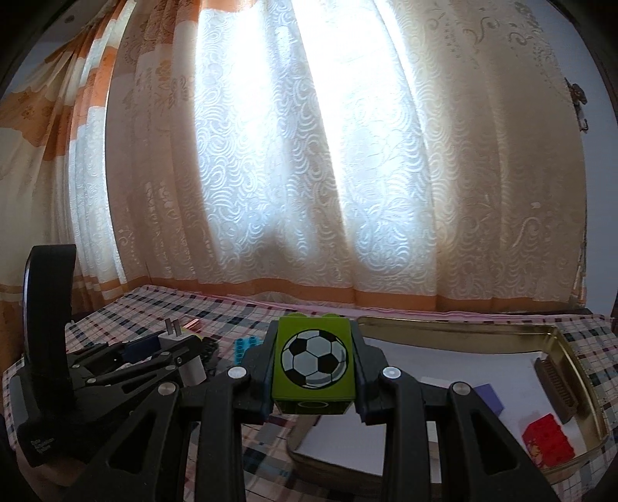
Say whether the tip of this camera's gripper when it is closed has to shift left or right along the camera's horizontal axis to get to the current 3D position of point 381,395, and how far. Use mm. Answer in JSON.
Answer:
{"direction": "right", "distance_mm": 23}

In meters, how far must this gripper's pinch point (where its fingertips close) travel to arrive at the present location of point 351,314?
0.269

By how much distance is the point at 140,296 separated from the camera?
530mm

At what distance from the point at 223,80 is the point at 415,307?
1.832ft

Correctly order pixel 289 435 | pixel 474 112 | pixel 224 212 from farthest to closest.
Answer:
pixel 224 212 → pixel 474 112 → pixel 289 435

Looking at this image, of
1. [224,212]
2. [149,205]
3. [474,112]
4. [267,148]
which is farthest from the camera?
[149,205]

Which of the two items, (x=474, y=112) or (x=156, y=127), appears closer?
(x=474, y=112)

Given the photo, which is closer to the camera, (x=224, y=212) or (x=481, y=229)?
(x=481, y=229)

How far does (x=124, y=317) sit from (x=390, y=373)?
0.576 metres

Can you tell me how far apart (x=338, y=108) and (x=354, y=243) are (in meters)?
0.218

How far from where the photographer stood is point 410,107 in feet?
0.857

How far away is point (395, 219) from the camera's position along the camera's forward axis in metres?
0.328

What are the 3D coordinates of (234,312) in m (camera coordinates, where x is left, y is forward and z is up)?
(0.147, 0.431, -0.089)

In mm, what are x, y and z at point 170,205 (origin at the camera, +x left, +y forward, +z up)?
(337, 480, 144)

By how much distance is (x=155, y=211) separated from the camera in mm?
499

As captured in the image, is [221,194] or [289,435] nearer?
[289,435]

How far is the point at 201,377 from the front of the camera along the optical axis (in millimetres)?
185

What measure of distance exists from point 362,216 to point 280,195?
0.150m

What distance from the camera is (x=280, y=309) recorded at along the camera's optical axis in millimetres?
425

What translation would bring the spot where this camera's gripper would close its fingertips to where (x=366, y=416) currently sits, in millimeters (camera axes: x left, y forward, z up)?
(-17, -65, -12)

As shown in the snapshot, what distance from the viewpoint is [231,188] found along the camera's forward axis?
415 mm

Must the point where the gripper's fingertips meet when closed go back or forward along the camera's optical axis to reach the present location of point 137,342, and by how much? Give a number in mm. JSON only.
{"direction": "forward", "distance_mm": 31}

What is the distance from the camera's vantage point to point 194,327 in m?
0.367

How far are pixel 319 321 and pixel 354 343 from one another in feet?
0.058

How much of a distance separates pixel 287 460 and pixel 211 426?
16.2cm

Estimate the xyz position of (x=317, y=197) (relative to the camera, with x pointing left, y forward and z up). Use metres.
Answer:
(-0.009, 0.353, 0.105)

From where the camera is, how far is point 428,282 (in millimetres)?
351
